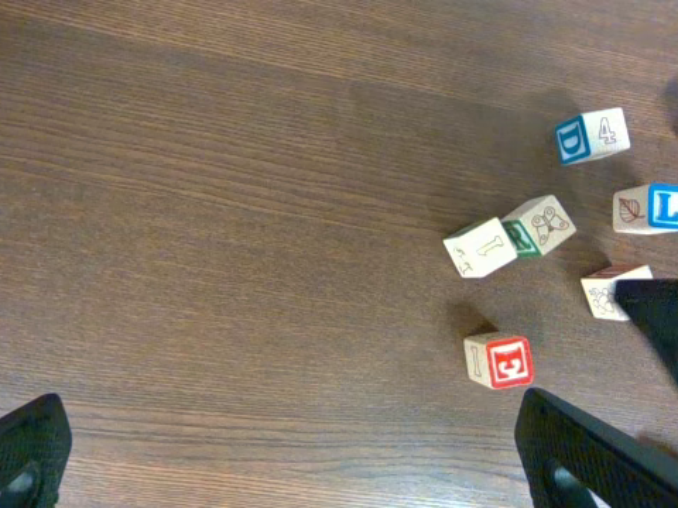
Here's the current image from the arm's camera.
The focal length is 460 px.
| the red-faced cube @ (497,352) grasp width | 4.0 centimetres. |
| depth reading for the butterfly cube @ (592,134) | 31.0 centimetres. |
